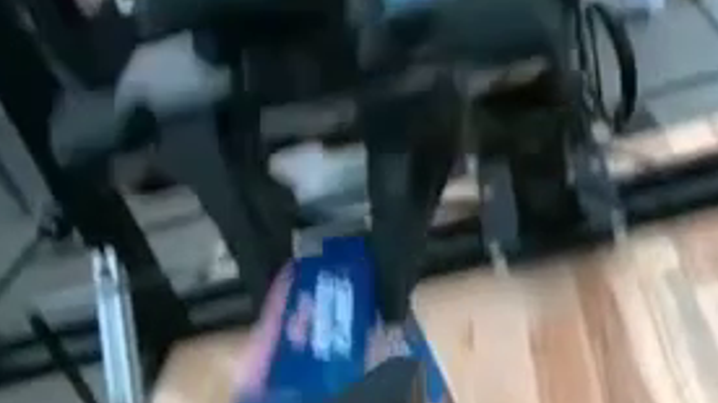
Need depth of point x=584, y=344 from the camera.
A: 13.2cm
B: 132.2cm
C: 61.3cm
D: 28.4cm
C: 61.3cm
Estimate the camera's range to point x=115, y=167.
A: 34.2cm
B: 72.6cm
A: 34.2cm
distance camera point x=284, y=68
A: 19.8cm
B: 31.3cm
B: 31.3cm
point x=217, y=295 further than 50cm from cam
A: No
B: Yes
B: Yes
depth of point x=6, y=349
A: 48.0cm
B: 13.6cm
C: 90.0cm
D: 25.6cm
C: 90.0cm
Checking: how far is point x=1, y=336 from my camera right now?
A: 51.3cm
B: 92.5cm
B: 92.5cm
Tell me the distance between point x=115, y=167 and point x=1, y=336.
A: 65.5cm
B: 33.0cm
A: 65.5cm
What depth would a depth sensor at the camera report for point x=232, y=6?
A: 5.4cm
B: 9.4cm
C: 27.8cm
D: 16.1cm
C: 27.8cm
